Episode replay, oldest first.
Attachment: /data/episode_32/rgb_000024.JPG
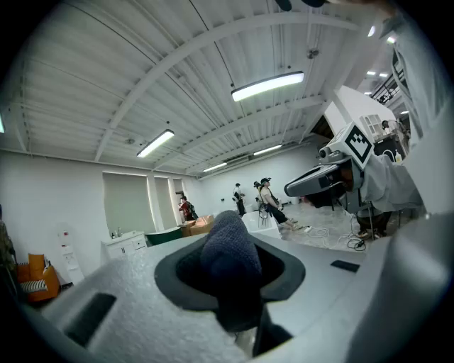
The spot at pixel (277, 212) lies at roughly 2.2 m from the camera.
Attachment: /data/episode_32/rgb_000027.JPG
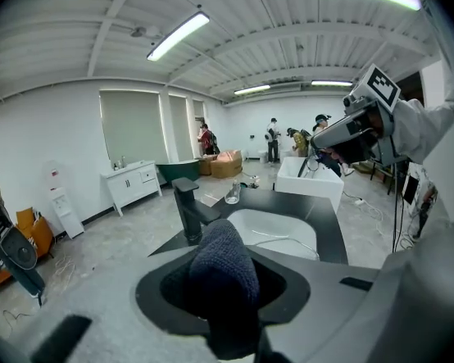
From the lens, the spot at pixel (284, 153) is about 4.2 m away.
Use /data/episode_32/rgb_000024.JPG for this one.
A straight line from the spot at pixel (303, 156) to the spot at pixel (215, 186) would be 4.5 m long.
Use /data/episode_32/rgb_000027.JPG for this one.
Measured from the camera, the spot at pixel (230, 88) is 3.4 m away.
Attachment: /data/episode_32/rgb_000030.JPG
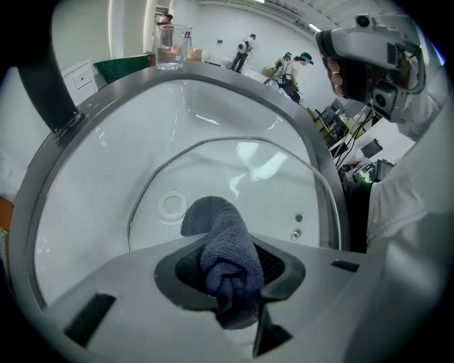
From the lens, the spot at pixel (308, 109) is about 3.2 m away.
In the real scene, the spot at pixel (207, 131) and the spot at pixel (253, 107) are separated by 0.1 m, point to point.
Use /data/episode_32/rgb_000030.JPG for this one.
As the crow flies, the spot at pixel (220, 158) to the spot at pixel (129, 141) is 0.2 m.
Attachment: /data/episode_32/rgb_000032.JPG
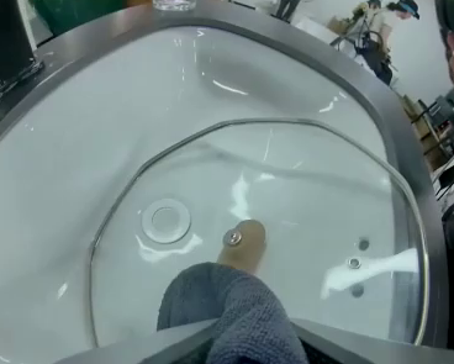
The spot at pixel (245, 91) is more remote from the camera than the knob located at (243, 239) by 0.1 m.
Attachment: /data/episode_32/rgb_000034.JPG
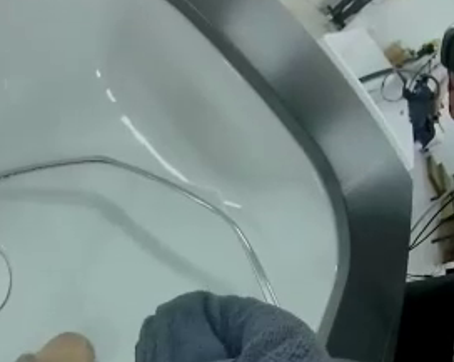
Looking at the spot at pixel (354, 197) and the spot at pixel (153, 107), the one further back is the spot at pixel (153, 107).
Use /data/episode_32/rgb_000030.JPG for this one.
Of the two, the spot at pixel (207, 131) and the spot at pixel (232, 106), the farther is the spot at pixel (207, 131).
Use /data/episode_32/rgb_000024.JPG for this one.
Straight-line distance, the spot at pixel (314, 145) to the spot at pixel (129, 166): 7.2 m.
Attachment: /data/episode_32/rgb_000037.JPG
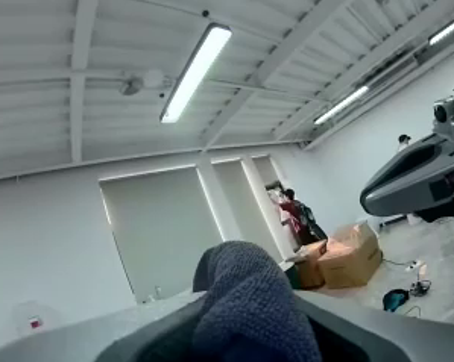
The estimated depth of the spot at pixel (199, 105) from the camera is 2.8 m.
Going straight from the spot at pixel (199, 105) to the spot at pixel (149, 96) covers 0.7 m.
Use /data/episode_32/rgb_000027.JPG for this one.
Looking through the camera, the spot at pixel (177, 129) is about 3.3 m away.
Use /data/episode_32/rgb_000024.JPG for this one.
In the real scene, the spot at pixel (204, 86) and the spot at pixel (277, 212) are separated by 2.8 m, point to point.
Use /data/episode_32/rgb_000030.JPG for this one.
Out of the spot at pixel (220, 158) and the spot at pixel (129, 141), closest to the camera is the spot at pixel (129, 141).
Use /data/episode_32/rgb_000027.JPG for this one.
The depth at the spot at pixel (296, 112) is 3.8 m.
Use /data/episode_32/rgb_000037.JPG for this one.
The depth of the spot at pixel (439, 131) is 0.2 m.
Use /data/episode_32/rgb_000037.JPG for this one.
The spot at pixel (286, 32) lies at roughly 2.0 m from the camera.
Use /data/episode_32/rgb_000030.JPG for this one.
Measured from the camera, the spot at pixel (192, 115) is 0.2 m away.
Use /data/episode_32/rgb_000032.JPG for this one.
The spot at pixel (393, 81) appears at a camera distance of 3.1 m.
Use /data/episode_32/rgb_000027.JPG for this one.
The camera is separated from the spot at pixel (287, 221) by 0.4 m.
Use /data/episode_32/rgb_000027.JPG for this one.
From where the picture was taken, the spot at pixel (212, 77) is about 2.9 m away.
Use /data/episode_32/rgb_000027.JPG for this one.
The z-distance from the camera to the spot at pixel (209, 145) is 4.1 m.
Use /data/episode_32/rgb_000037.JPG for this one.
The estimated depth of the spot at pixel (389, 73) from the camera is 3.2 m.
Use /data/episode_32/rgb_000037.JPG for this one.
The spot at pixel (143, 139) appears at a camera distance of 3.0 m.
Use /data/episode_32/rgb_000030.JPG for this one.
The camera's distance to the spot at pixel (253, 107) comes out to 0.2 m.
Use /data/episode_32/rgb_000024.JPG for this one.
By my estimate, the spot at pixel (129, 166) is 2.5 m from the camera.
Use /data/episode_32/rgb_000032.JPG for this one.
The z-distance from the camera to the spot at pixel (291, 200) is 0.2 m.
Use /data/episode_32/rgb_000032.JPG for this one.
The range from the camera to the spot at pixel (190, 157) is 0.3 m.
